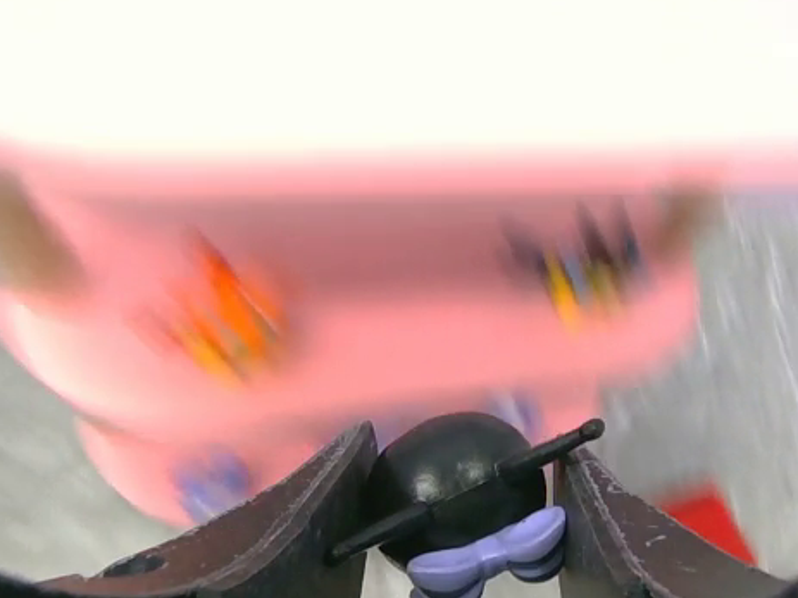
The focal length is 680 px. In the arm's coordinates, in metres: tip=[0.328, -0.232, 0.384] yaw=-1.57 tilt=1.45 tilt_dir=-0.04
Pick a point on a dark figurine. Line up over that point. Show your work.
Dark figurine: pixel (459, 516)
Where the gripper would land: (467, 444)
Offset right in the image ~ -0.004 m
Offset up in the image ~ -0.022 m
Image right, in the arm's axes = (cos(yaw), sin(yaw)) = (cos(-1.57), sin(-1.57)) = (0.001, -1.000)
Image up, in the arm's axes = (-sin(yaw), cos(yaw)) = (1.000, 0.001)
Move = offset right * image right + offset up * image up = -0.004 * (0.001, -1.000) + (-0.022) * (1.000, 0.001) = (-0.022, 0.004) m
Goal = tip + move = (0.328, -0.232) + (-0.022, 0.004) = (0.306, -0.228) m
Distance to move = sqrt((-0.022)**2 + 0.004**2) = 0.022 m
Already lined up (within 0.02 m)? 0.022 >= 0.02, so no
